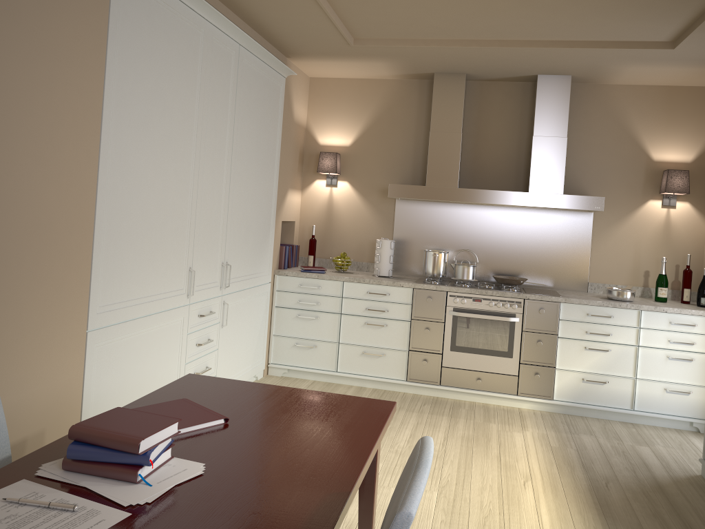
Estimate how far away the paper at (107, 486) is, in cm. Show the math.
Edges: (36, 473), (204, 470)
Physical size: about 37.7 cm
Size in pixels = sqrt((204 - 36)^2 + (473 - 470)^2) = 168 px
Focal length: about 610 px
Depth = focal length * physical size / size in pixels = 610 * 37.7 / 168 = 136.9 cm
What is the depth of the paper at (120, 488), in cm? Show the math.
Edges: (35, 474), (203, 473)
Physical size: about 37.6 cm
Size in pixels = sqrt((203 - 35)^2 + (474 - 473)^2) = 168 px
Depth = focal length * physical size / size in pixels = 610 * 37.6 / 168 = 136.5 cm
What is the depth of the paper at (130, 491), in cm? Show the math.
Edges: (36, 474), (203, 472)
Physical size: about 37.5 cm
Size in pixels = sqrt((203 - 36)^2 + (474 - 472)^2) = 167 px
Depth = focal length * physical size / size in pixels = 610 * 37.5 / 167 = 137.0 cm
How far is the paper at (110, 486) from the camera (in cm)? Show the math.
Edges: (36, 473), (203, 472)
Physical size: about 37.4 cm
Size in pixels = sqrt((203 - 36)^2 + (473 - 472)^2) = 167 px
Depth = focal length * physical size / size in pixels = 610 * 37.4 / 167 = 136.6 cm
